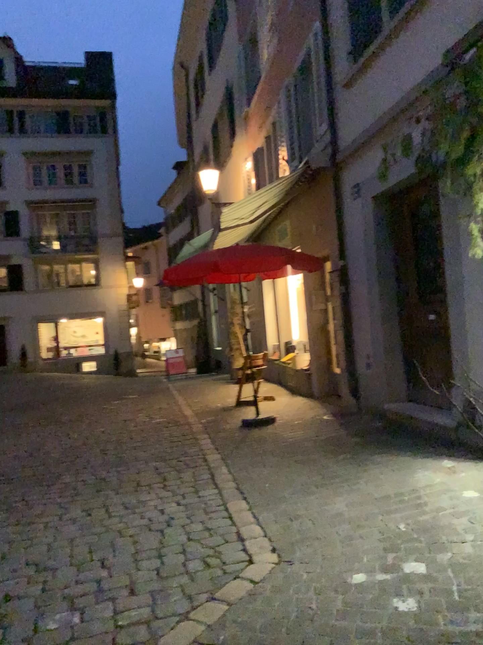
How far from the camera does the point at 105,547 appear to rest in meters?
3.22

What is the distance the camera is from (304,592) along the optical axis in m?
2.48

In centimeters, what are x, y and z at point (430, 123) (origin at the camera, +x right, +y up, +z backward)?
(136, 137, -383)

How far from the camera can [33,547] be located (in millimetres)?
3291

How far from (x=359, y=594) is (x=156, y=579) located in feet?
3.42

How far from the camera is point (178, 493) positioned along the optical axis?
13.3ft

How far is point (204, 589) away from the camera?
2.62 metres

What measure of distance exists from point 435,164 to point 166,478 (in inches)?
126

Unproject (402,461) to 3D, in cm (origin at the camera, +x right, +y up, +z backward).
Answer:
(124, -112, -411)

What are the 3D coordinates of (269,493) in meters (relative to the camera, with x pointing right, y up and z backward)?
(0.21, -1.27, -3.82)

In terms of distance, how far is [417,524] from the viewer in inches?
119

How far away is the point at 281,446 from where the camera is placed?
500cm

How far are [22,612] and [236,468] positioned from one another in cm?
218

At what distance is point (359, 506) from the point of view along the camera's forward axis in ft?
11.1

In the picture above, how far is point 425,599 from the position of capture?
2.30 meters
